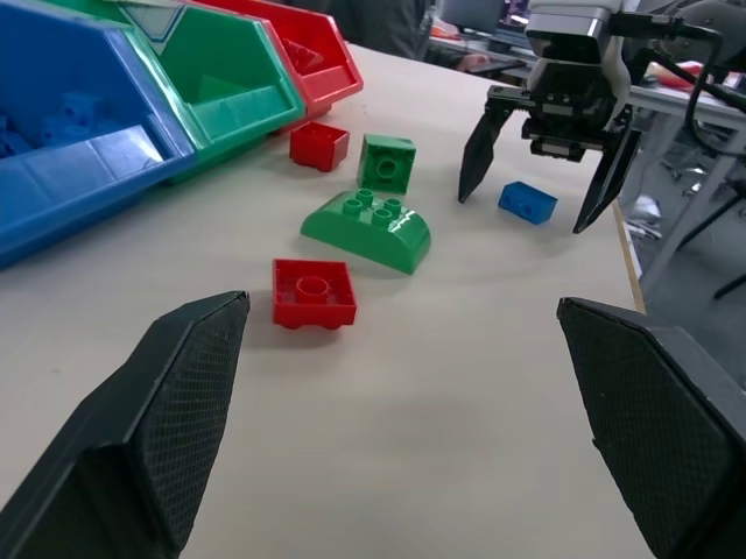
Splitting the image with a vertical line between the green block at [374, 227] and the blue brick at [532, 204], is the blue brick at [532, 204] in the right or left part? right
If the red block at [315, 296] were packed so it is in the same image column as the blue brick at [532, 204], would that mean pushing it left? no
